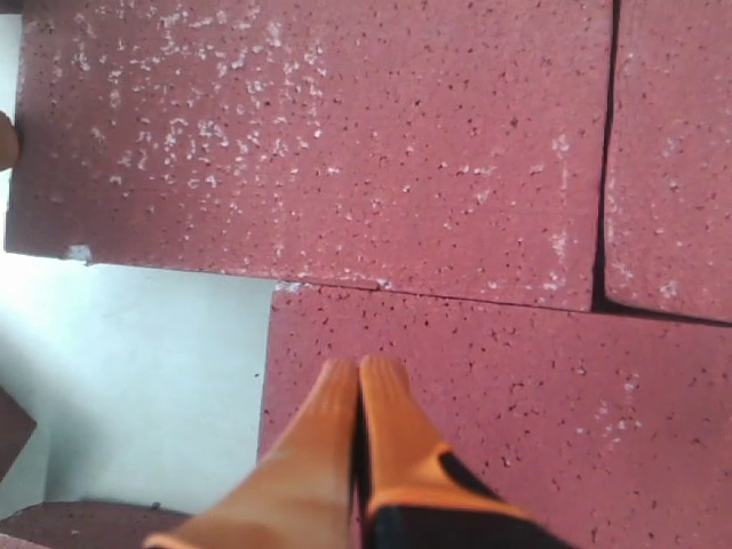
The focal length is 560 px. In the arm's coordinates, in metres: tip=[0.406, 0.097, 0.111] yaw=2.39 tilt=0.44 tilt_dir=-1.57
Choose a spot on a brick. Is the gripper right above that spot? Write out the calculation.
Brick: at (669, 168)
Spot straight below the gripper: (428, 335)
Error right in the image ≈ 0.073 m
Error up in the image ≈ 0.058 m
Image right, in the arm's axes = (cos(yaw), sin(yaw)) = (cos(2.39), sin(2.39)) = (-0.731, 0.683)
Image up, in the arm's axes = (-sin(yaw), cos(yaw)) = (-0.683, -0.731)
Move = error right × image right + error up × image up = 0.073 × (-0.731, 0.683) + 0.058 × (-0.683, -0.731) = (-0.093, 0.007) m
Target = tip + move = (0.406, 0.097) + (-0.093, 0.007) = (0.313, 0.104) m
Distance to move = √((-0.093)² + 0.007²) = 0.093 m
Lined up (within 0.02 m)? 0.093 ≥ 0.02, so no
